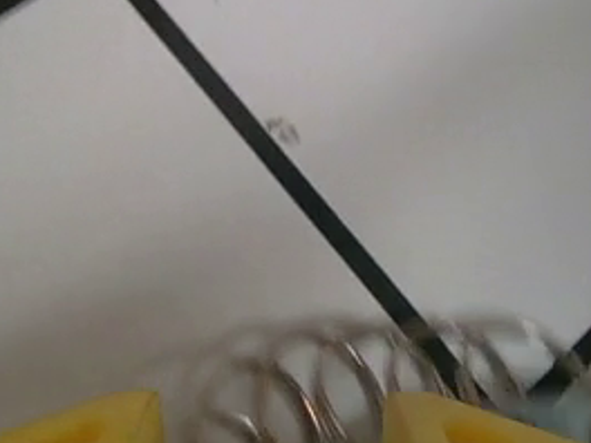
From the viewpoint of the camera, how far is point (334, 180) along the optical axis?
141 millimetres

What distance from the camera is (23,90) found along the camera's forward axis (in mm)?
135

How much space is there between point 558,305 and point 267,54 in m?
0.06

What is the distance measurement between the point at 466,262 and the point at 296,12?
0.163ft

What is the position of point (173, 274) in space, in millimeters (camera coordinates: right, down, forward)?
(-18, 8, 133)

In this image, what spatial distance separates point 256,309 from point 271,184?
20 mm

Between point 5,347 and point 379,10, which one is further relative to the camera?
point 379,10

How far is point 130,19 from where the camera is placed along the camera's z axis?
0.464ft

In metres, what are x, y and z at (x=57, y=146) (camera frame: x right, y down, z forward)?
(-0.037, -0.012, 0.134)

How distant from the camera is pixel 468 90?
0.490 ft

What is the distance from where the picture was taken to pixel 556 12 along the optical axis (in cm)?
15.6

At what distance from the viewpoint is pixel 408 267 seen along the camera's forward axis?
0.14m

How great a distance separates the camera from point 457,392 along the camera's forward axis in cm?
13.7

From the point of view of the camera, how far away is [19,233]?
0.13 m

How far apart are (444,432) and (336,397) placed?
5.0 cm

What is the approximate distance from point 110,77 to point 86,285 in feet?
0.11

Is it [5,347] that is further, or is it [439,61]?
[439,61]

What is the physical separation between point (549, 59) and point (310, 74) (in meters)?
0.04

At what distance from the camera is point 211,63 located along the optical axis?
142 mm

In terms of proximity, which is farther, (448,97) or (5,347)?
(448,97)

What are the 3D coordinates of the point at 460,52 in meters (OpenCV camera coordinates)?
(0.028, -0.029, 0.151)
